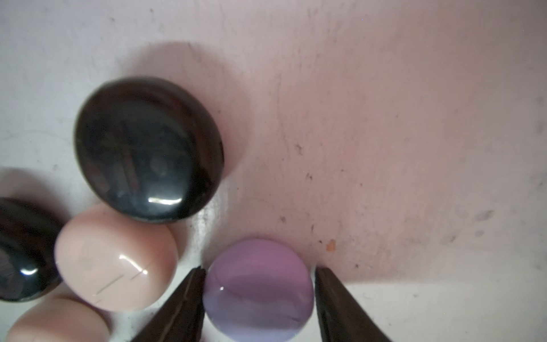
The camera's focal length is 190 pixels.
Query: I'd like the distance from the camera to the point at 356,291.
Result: 9.7 centimeters
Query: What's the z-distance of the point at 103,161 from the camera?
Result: 6.3 centimeters
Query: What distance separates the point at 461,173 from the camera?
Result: 7.5 centimeters
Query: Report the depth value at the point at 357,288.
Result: 9.6 centimeters
